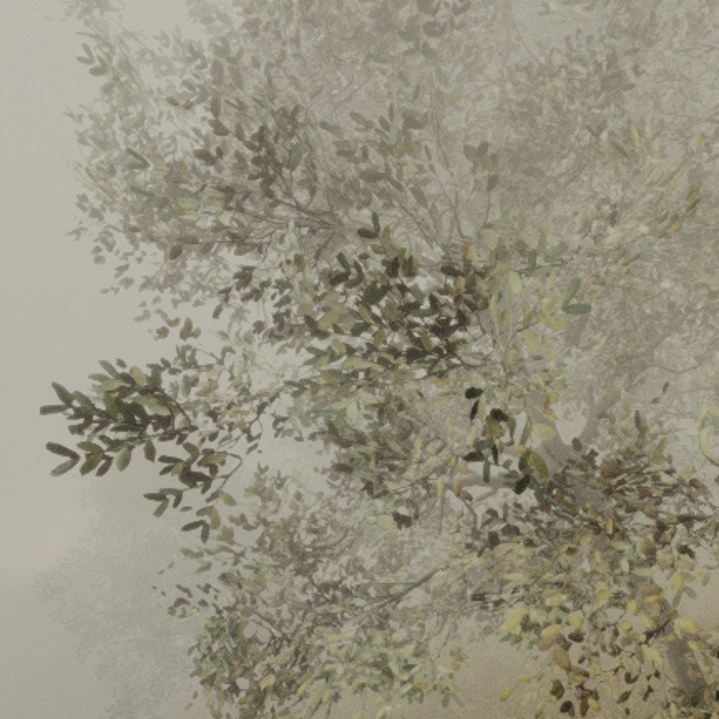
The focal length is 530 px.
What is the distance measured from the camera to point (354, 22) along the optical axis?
19.8 feet

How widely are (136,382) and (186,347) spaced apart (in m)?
1.56

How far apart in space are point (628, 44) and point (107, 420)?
29.1ft

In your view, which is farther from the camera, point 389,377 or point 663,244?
point 663,244

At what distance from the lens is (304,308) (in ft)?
15.9

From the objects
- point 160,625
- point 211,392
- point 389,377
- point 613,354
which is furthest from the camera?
point 160,625

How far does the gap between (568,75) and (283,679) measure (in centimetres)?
904

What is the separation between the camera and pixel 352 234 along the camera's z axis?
5.27 m

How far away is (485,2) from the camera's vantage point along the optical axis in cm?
720

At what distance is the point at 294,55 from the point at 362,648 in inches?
292

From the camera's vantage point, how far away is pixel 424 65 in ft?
26.3

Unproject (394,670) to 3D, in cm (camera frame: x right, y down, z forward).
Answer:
(43, 366, 638)

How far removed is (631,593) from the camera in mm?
4680

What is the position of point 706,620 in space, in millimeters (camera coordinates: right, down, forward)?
(7608, 5688, 11375)

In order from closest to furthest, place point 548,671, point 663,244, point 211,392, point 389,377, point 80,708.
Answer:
point 389,377 < point 211,392 < point 663,244 < point 548,671 < point 80,708

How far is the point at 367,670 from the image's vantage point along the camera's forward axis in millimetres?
6543

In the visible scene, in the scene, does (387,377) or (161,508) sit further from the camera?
(387,377)

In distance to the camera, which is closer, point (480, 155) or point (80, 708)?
point (480, 155)

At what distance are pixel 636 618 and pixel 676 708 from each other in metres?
10.6

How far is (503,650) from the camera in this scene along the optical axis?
54.8ft
